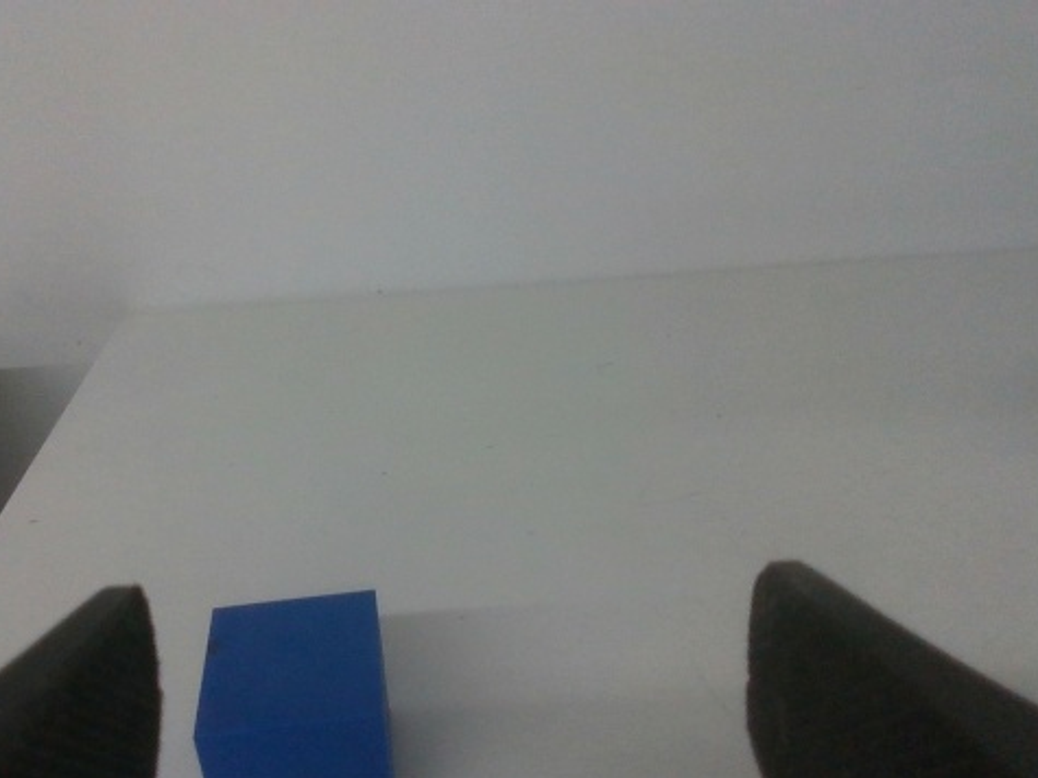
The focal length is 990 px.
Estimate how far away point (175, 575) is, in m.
0.414
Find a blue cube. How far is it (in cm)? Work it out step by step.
Position in the image: (293, 706)
Endpoints: (198, 701), (386, 687)
Size in pixels = √((386 − 198)² + (701 − 687)²) = 189 px
Real size ≈ 5.2 cm
Depth = focal length × real size / size in pixels = 990 × 5.2 / 189 = 27.2 cm
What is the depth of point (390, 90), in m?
0.593
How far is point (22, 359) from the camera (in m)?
0.684
